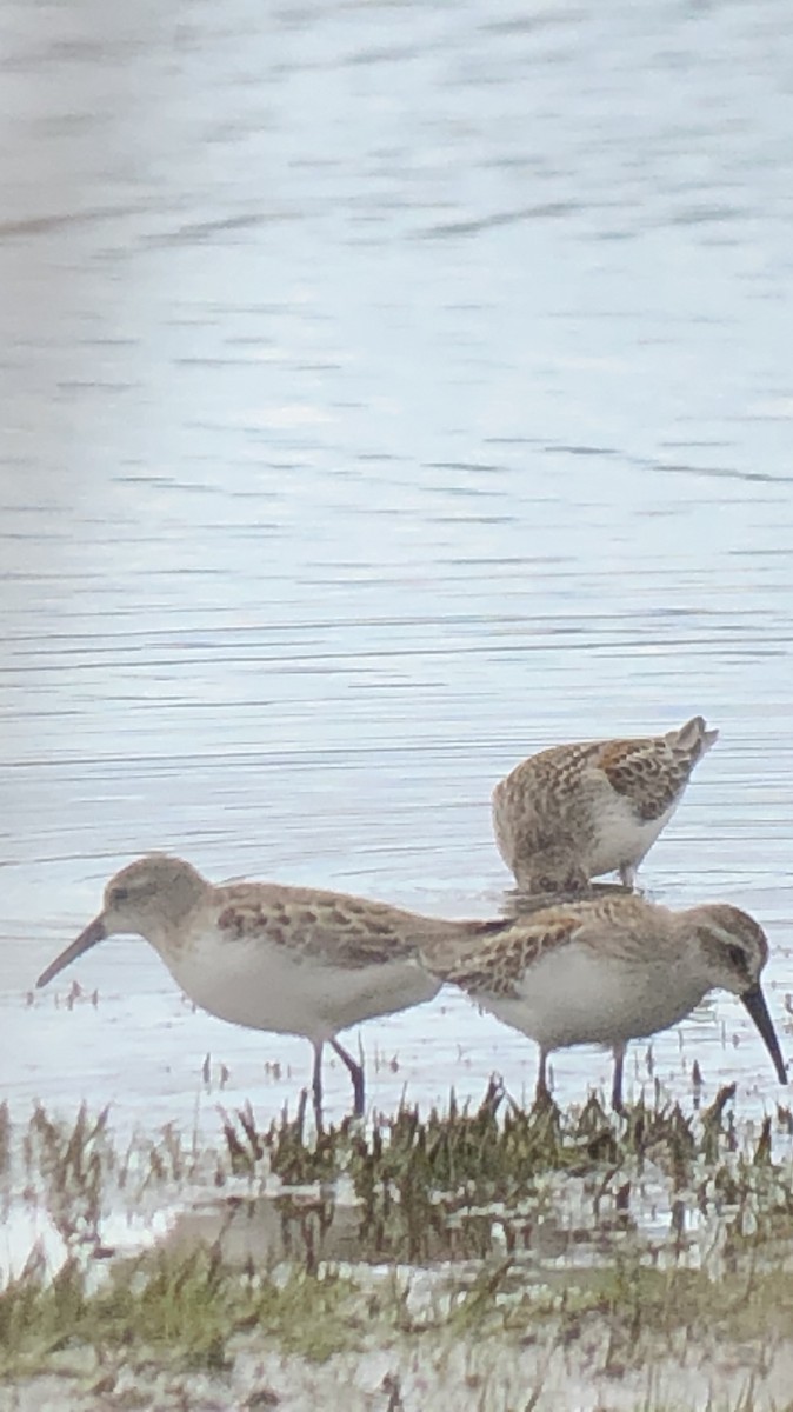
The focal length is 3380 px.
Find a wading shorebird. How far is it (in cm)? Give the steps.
Position in the image: (274, 951)
Edge pixels: (100, 912), (434, 988)
Span in the image = sqrt((434 - 100)**2 + (988 - 912)**2) = 343 px
Physical span ~ 12.5 cm
Distance = focal length * physical span / span in the image = 3380 * 12.5 / 343 = 123.2 cm
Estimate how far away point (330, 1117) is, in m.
1.203
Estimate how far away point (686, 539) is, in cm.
131.0
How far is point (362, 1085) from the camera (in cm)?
121.9
